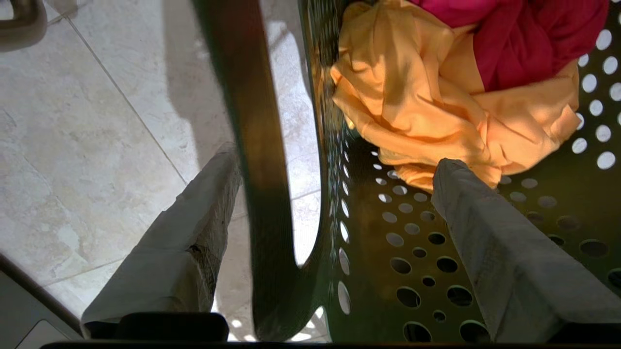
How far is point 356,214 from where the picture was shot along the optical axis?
0.753ft

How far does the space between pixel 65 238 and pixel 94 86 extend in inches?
12.52

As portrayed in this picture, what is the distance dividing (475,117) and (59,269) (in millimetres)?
774

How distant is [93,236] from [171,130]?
0.927 feet

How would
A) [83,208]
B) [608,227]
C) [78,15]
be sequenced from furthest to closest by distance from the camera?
1. [83,208]
2. [78,15]
3. [608,227]

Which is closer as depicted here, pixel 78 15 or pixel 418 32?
pixel 418 32

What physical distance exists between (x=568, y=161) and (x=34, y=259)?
33.34 inches

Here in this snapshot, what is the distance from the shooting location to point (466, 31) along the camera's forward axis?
275 mm

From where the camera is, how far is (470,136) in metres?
0.265

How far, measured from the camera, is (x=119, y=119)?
0.484 meters

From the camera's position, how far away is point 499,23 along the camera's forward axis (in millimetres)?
256

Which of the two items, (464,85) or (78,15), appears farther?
(78,15)

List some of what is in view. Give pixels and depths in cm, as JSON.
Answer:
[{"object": "floor tiles", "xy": [87, 146], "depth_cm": 50.4}]

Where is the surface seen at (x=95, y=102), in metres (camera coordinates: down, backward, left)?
(-0.111, -0.470, 0.314)

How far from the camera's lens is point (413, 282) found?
0.187 metres

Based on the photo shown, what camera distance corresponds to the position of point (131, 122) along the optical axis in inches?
19.17

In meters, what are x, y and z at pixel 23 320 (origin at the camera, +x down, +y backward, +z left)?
(0.273, -0.594, 0.532)

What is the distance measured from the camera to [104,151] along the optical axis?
509mm
